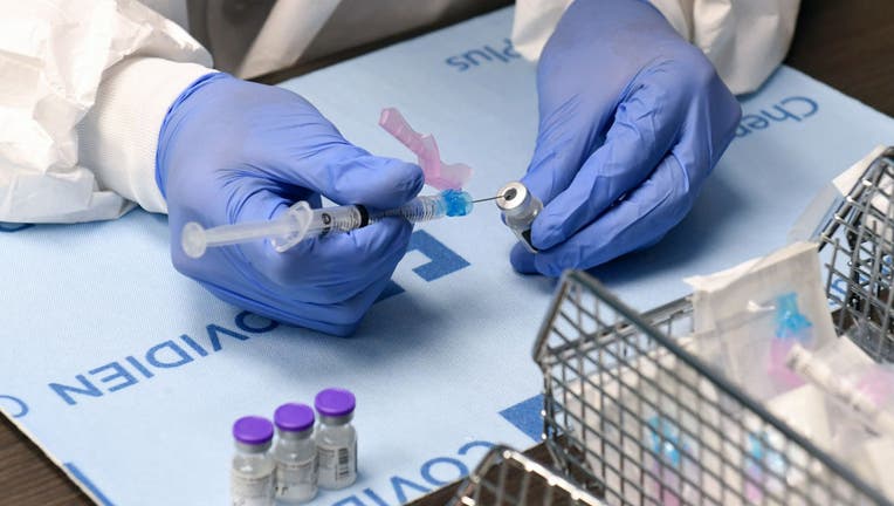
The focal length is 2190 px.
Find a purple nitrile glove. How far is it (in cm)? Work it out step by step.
Pixel: (261, 182)
Edges: (177, 100), (376, 296)
Size in pixels = √((376 - 177)² + (296 - 100)²) = 279 px
Actual size ≈ 11.3 cm
Depth = focal length · actual size / size in pixels = 2190 · 11.3 / 279 = 88.7 cm
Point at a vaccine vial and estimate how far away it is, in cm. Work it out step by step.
Pixel: (336, 438)
Edges: (335, 389), (337, 487)
Size in pixels = √((337 - 335)² + (487 - 389)²) = 98 px
Actual size ≈ 3.6 cm
Depth = focal length · actual size / size in pixels = 2190 · 3.6 / 98 = 80.4 cm
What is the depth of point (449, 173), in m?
0.95
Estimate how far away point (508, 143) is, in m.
1.02
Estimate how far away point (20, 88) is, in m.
0.95
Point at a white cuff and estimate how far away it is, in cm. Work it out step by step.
Pixel: (132, 125)
Edges: (112, 190), (153, 57)
Size in pixels = √((153 - 112)² + (190 - 57)²) = 139 px
Actual size ≈ 6.1 cm
Depth = focal length · actual size / size in pixels = 2190 · 6.1 / 139 = 96.1 cm
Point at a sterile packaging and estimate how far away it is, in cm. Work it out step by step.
Pixel: (764, 316)
Edges: (731, 378), (802, 243)
Size in pixels = √((802 - 731)² + (378 - 243)²) = 153 px
Actual size ≈ 5.2 cm
Depth = focal length · actual size / size in pixels = 2190 · 5.2 / 153 = 74.4 cm
